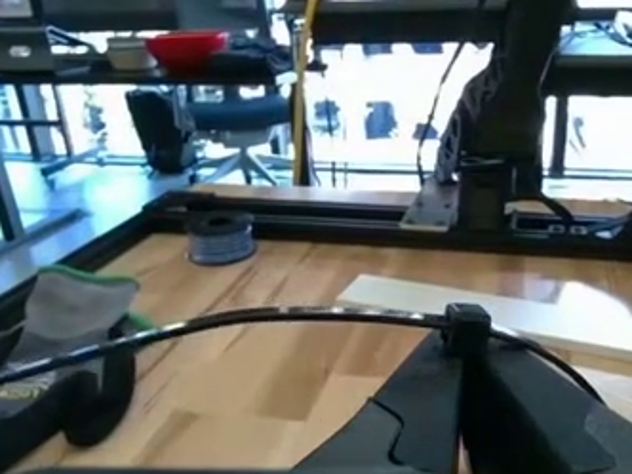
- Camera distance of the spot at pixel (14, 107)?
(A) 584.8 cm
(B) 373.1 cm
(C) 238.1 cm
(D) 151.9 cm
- B
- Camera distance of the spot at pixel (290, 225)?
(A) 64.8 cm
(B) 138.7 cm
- A
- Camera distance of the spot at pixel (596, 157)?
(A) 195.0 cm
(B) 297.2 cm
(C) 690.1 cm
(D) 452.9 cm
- B
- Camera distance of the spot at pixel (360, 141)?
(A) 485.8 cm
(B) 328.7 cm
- B
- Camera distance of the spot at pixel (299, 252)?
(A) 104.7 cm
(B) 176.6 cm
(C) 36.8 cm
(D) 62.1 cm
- D
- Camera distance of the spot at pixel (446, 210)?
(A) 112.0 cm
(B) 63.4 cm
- B
